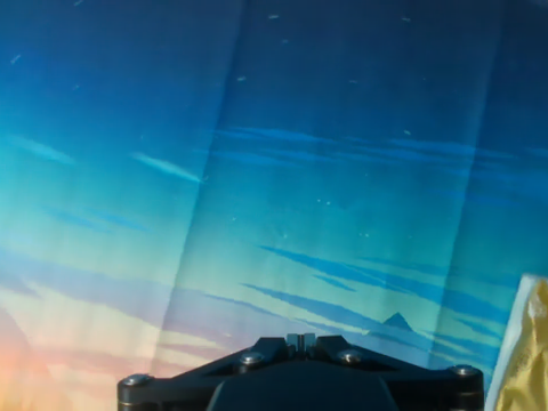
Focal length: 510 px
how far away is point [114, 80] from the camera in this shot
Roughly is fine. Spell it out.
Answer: four hundred thirty-three millimetres
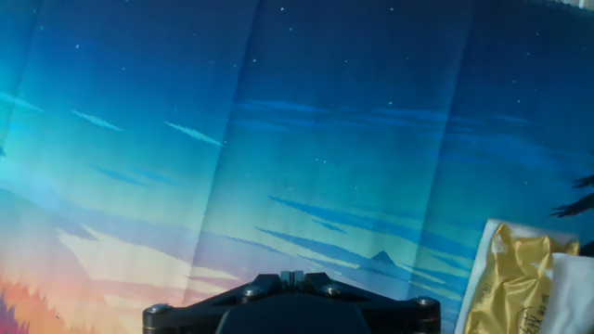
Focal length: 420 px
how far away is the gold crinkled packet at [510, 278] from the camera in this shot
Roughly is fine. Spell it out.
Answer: three hundred ninety-four millimetres
